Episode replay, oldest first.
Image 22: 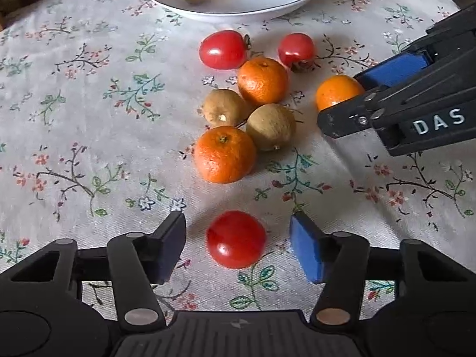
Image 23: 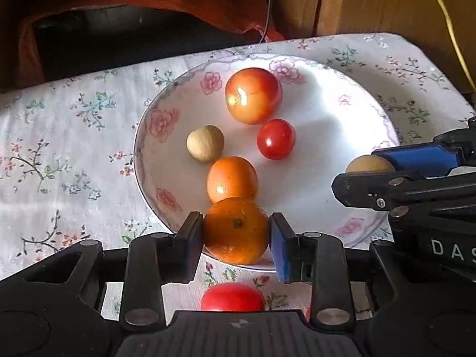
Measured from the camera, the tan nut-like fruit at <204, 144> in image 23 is 212mm away.
